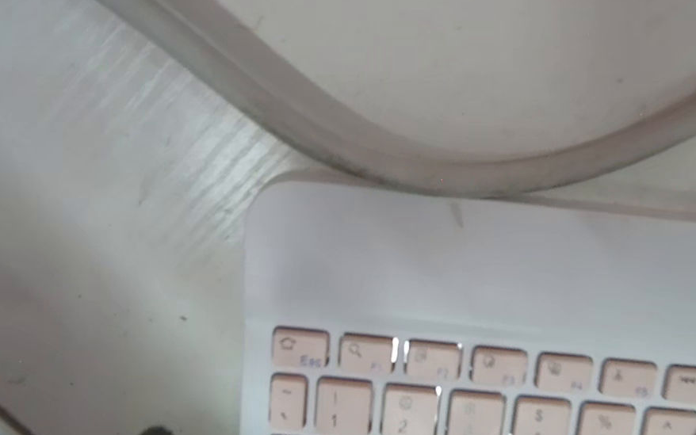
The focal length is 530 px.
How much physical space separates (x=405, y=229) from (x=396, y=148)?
1.9cm

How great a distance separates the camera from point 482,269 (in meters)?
0.13

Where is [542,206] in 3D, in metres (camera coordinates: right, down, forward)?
(0.048, -0.003, 0.125)

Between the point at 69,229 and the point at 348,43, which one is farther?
the point at 69,229

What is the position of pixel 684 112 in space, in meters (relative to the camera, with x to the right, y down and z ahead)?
(0.079, -0.023, 0.114)

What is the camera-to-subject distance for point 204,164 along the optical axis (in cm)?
13.2

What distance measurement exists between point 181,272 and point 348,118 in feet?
0.18

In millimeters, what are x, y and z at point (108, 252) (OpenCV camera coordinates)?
(-57, 7, 142)

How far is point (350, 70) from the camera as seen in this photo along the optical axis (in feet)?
0.40

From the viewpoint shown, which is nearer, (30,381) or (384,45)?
(384,45)

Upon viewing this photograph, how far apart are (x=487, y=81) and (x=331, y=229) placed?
1.96 inches

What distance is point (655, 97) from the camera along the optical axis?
0.374 ft

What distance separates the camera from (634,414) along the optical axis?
0.14m

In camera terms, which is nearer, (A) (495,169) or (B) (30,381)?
(A) (495,169)

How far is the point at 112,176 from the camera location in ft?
0.44

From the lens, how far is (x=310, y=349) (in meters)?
0.14

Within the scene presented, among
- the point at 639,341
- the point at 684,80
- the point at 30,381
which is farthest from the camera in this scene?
the point at 30,381

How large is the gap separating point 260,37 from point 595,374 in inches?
4.55

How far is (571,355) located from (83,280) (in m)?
0.12

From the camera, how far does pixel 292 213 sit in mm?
132

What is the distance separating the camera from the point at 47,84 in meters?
0.13

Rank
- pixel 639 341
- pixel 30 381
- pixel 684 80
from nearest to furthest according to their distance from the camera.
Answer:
pixel 684 80
pixel 639 341
pixel 30 381

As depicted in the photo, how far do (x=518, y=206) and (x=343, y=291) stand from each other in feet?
0.16
